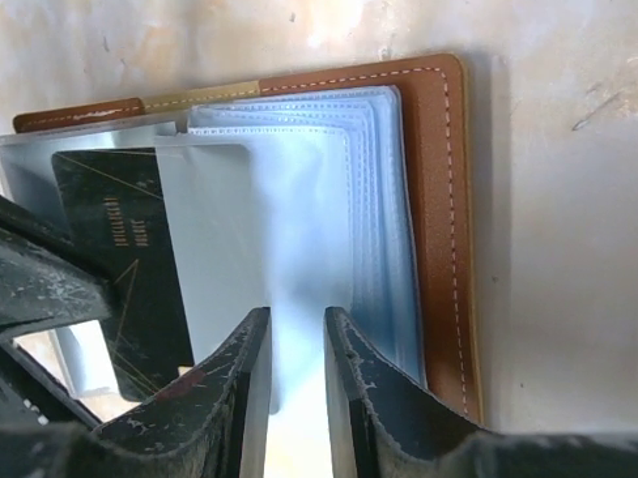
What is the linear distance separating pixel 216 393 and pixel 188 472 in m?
0.047

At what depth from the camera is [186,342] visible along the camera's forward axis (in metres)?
0.166

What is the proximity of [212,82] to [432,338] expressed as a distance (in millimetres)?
98

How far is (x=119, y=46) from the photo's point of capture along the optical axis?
19.3cm

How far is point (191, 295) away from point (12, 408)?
25.9 cm

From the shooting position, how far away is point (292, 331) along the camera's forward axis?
6.30 inches

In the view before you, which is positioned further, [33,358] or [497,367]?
[33,358]

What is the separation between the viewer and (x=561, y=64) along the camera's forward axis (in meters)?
0.108

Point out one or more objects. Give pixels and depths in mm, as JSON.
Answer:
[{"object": "black card", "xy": [113, 243], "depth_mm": 160}]

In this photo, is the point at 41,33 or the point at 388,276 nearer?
the point at 388,276

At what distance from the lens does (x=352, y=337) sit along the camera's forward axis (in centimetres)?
11.7

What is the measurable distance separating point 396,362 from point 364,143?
53 millimetres

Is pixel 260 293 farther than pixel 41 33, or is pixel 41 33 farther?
pixel 41 33

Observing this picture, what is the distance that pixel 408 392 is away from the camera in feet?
0.293

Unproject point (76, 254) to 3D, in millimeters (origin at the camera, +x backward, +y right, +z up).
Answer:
(-162, -70, -4)

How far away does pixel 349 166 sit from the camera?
135 mm

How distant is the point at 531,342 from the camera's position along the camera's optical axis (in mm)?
125

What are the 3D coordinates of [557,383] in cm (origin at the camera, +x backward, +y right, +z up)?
(-12.4, 5.2, -3.2)
